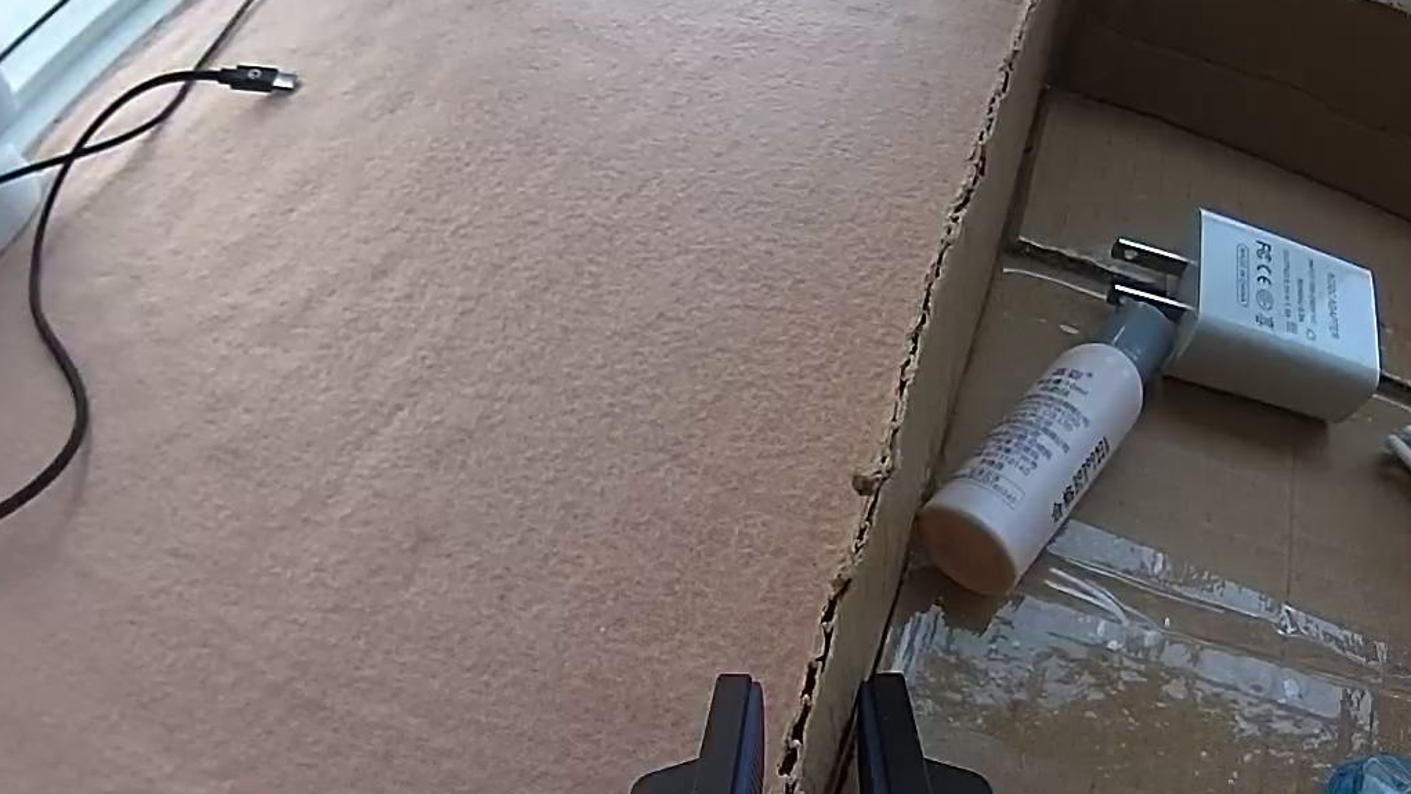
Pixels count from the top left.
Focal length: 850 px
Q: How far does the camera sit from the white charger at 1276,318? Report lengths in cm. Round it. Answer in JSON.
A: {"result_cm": 16}
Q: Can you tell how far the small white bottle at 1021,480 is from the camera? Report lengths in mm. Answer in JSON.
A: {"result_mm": 137}
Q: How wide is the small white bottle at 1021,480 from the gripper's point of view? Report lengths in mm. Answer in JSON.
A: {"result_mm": 19}
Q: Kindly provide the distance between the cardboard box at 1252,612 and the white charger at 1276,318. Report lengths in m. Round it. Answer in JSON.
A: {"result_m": 0.06}
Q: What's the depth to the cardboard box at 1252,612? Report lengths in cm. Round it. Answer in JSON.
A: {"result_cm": 15}
